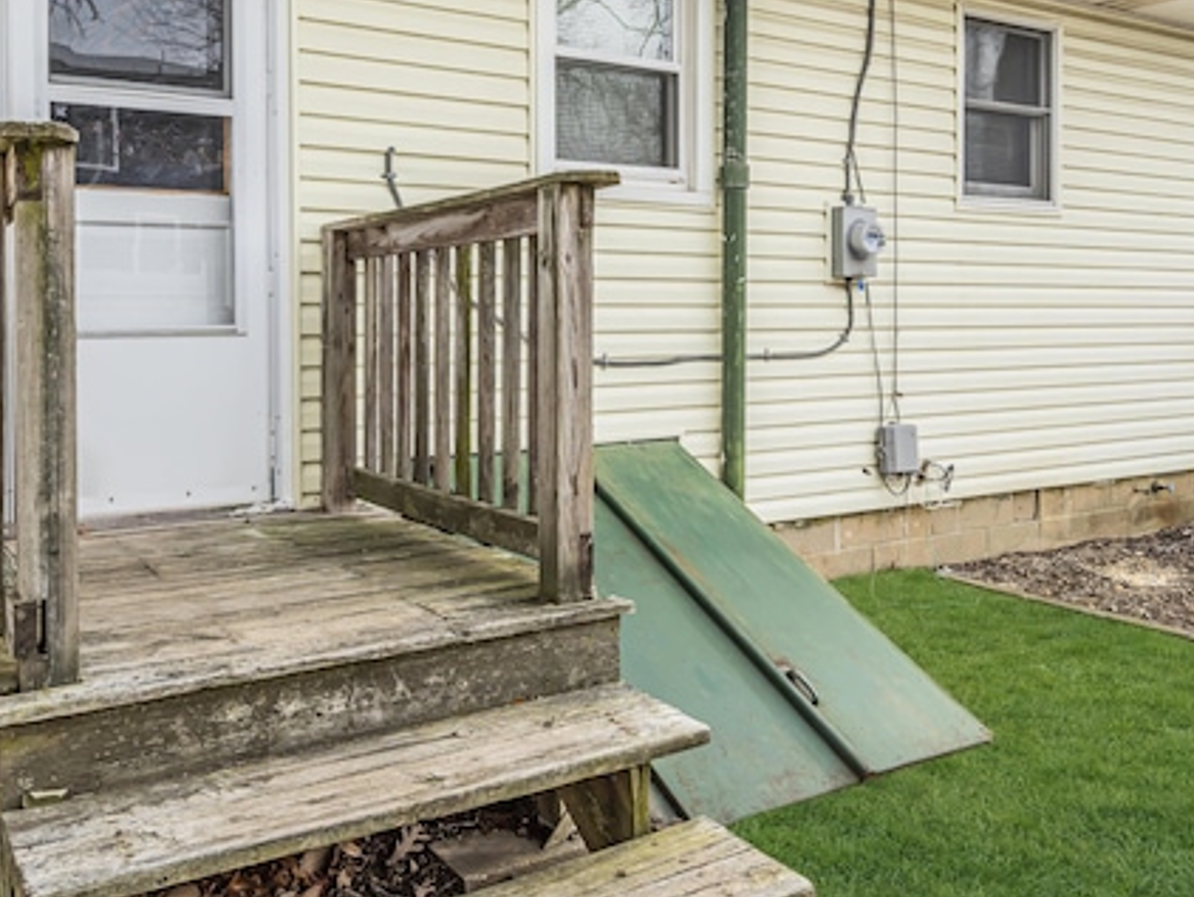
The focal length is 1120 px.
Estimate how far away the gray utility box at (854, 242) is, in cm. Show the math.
Edge pixels: (857, 204), (857, 281)
True span ≈ 35.6 cm
Span in pixels = 281 - 204 = 77 px
Depth = focal length * true span / span in pixels = 1120 * 35.6 / 77 = 517.8 cm
